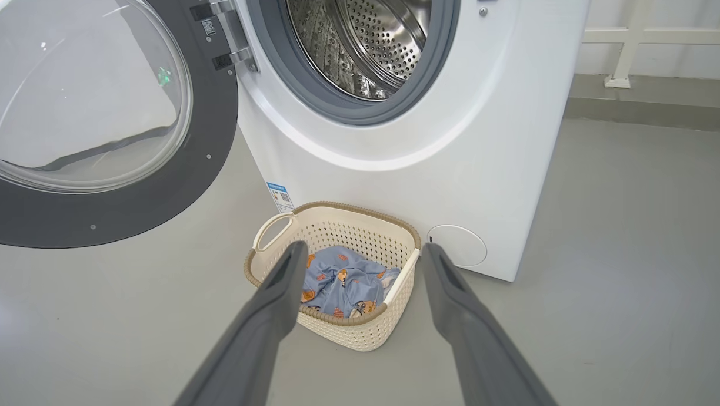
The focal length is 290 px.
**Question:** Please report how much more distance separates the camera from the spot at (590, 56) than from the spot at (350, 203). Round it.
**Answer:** ~32cm

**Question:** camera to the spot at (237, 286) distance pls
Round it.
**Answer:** ~63cm

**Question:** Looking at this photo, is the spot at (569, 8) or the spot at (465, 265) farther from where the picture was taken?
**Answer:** The spot at (465, 265)

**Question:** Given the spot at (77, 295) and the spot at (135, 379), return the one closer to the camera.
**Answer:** The spot at (135, 379)

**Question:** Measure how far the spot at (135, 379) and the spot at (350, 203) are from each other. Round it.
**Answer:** ~50cm

